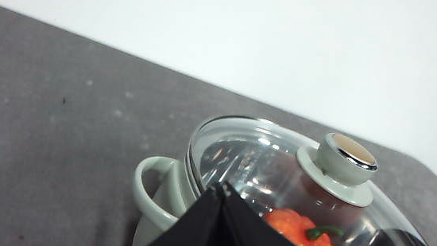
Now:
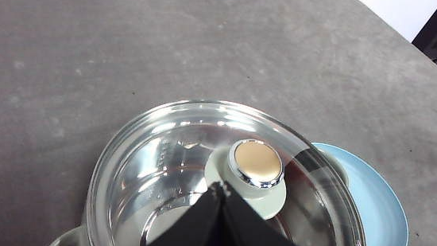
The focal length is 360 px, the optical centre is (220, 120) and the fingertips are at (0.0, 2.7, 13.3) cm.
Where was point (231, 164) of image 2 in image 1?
[331, 143]
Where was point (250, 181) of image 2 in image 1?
[347, 157]
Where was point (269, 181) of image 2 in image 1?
[363, 163]
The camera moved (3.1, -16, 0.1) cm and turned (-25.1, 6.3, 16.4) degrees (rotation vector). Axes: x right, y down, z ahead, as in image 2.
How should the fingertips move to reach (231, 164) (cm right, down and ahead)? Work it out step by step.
In image 1: (331, 143)
Lens distortion: small
With the camera's turn undone = (331, 143) rotated by (25.1, -6.3, -16.4) degrees = (275, -48)
Shift in y = -48 - 164 = -212 px
Pixels from centre = -48 - 120 = -168 px
Depth = (focal length * move down - pixels from centre * move ahead) / shift = (360 * (-16) - (-168) * 0.1) / (-212) = (-5760 - (-16.8)) / (-212) = -5743.2 / (-212) = 27.1 cm
Right of the camera = (x - centre x) * depth / focal length = (231 - 220) * 27.1 / 360 = 0.8 cm
Down from the camera = (y - centre y) * depth / focal length = (164 - 120) * 27.1 / 360 = 3.3 cm
From the fingertips = (right, down, depth) - fingertips = (0.8, 3.3, 27.1) - (0.0, 2.7, 13.3) = (0.8, 0.6, 13.8) cm
Between the fingers? no
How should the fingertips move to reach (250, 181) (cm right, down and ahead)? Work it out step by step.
In image 1: (347, 157)
Lens distortion: small
With the camera's turn undone = (347, 157) rotated by (25.1, -6.3, -16.4) degrees = (294, -37)
Shift in y = -37 - 181 = -218 px
Pixels from centre = -37 - 120 = -157 px
Depth = (focal length * move down - pixels from centre * move ahead) / shift = (360 * (-16) - (-157) * 0.1) / (-218) = (-5760 - (-15.7)) / (-218) = -5744.3 / (-218) = 26.4 cm
Right of the camera = (x - centre x) * depth / focal length = (250 - 220) * 26.4 / 360 = 2.2 cm
Down from the camera = (y - centre y) * depth / focal length = (181 - 120) * 26.4 / 360 = 4.5 cm
From the fingertips = (right, down, depth) - fingertips = (2.2, 4.5, 26.4) - (0.0, 2.7, 13.3) = (2.2, 1.8, 13.1) cm
Between the fingers? no
